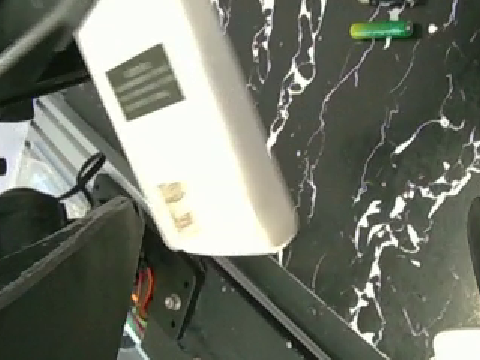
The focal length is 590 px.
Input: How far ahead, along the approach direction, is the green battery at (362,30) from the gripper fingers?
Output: I'd say 8.6 inches.
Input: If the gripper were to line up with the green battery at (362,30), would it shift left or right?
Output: Looks like right.
